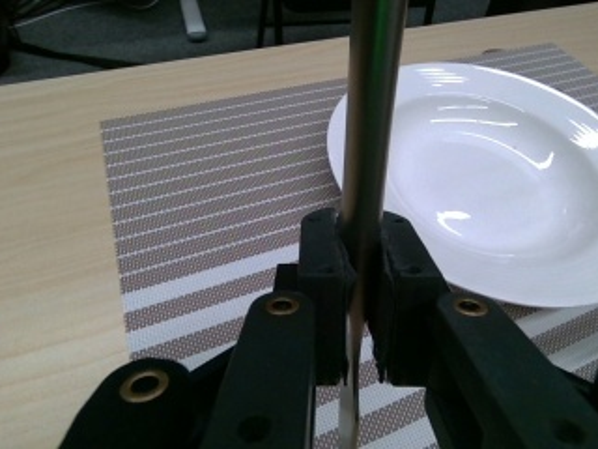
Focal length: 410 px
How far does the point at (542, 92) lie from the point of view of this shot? Roughly 29.8 centimetres from the viewpoint.
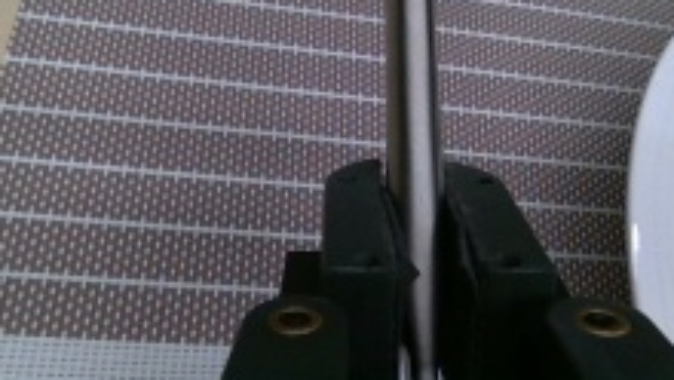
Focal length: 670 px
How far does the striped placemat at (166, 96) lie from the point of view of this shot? Roughly 15.8 centimetres from the viewpoint.
